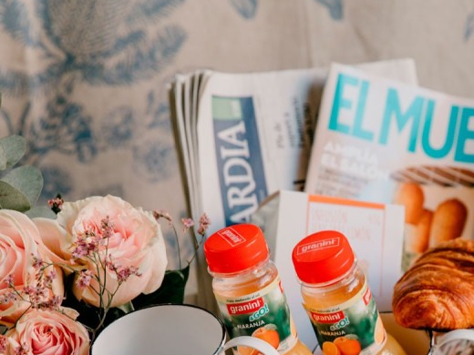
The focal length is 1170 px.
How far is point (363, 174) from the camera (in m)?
0.936
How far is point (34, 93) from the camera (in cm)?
97.6
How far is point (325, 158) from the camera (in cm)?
92.9
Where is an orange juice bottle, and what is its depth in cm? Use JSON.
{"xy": [258, 319], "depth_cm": 71.7}
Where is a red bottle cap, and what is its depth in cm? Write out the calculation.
Pixel: (235, 248)
Opposite edges: (205, 257), (265, 240)
Apparent span = sqrt((265 - 205)^2 + (257 - 240)^2) = 62 px
Actual span: about 3.7 cm
Distance = focal length * actual span / apparent span = 1170 * 3.7 / 62 = 69.8 cm
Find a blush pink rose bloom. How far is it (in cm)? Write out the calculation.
Pixel: (120, 250)
Opposite edges: (36, 219), (162, 278)
Apparent span = sqrt((162 - 36)^2 + (278 - 219)^2) = 139 px
Actual span: about 8.6 cm
Distance = focal length * actual span / apparent span = 1170 * 8.6 / 139 = 72.4 cm
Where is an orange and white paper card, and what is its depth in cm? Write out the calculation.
Pixel: (341, 218)
Opposite edges: (252, 219), (401, 254)
Apparent span = sqrt((401 - 252)^2 + (254 - 219)^2) = 153 px
Actual span: about 11.5 cm
Distance = focal length * actual span / apparent span = 1170 * 11.5 / 153 = 87.9 cm
